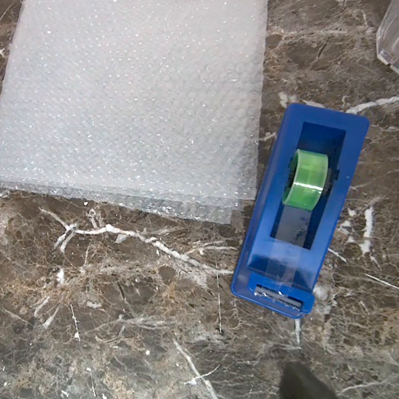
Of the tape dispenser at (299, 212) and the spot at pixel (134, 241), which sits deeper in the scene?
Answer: the spot at pixel (134, 241)
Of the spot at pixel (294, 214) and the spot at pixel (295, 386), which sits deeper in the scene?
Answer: the spot at pixel (294, 214)
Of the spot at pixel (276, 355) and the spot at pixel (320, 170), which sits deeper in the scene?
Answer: the spot at pixel (276, 355)
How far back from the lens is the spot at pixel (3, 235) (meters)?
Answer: 0.320 m
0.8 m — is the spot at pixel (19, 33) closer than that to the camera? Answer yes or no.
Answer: yes
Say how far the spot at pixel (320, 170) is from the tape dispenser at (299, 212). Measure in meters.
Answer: 0.032 m
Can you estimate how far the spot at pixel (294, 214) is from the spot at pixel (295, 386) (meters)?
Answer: 0.172 m
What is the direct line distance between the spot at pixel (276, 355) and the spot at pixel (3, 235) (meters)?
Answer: 0.302 m
